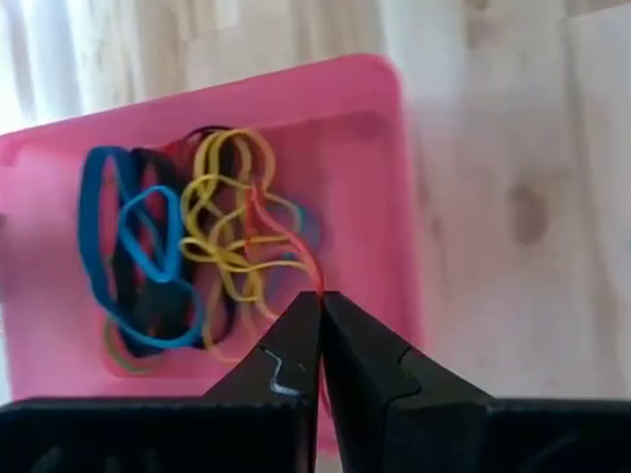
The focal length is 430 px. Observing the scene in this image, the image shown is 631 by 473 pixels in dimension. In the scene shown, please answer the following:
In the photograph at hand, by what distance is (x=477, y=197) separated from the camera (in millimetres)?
242

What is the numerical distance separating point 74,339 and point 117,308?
0.167ft

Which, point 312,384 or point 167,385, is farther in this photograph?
point 167,385

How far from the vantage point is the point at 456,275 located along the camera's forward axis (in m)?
0.25

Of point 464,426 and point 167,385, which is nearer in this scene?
point 464,426

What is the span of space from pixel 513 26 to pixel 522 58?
18 millimetres

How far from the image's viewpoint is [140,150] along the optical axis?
27.4cm

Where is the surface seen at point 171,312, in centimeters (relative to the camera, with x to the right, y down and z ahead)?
(-9.2, 4.8, 26.5)

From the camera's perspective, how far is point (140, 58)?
0.959ft

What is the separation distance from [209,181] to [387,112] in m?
0.11

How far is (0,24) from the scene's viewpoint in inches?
12.71

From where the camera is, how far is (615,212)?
226mm

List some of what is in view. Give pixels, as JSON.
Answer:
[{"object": "red rubber band", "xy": [285, 252]}]

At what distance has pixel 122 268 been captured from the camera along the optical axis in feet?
0.92

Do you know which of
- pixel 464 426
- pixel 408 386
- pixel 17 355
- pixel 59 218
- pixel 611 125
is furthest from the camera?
pixel 59 218

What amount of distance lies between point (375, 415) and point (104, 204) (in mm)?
287

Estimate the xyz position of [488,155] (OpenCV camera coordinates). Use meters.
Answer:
(0.095, -0.044, 0.240)

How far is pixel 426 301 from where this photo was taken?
0.25 meters
